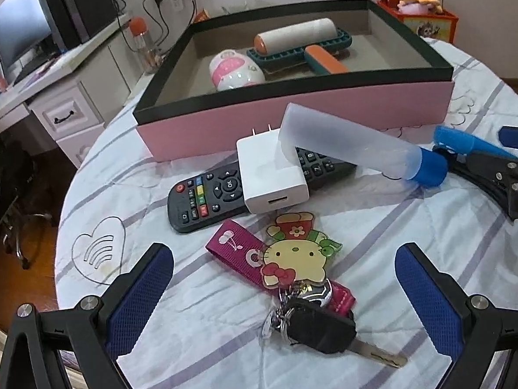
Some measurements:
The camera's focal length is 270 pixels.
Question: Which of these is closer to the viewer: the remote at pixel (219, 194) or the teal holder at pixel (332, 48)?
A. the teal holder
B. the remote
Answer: B

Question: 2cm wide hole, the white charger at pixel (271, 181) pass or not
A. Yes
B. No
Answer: B

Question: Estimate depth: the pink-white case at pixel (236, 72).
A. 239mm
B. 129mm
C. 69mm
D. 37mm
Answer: A

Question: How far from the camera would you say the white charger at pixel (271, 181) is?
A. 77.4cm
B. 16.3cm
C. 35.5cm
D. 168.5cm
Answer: B

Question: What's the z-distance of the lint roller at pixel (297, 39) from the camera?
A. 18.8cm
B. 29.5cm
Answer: B

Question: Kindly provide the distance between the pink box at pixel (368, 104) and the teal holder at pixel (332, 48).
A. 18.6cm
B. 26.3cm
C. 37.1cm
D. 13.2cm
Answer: D

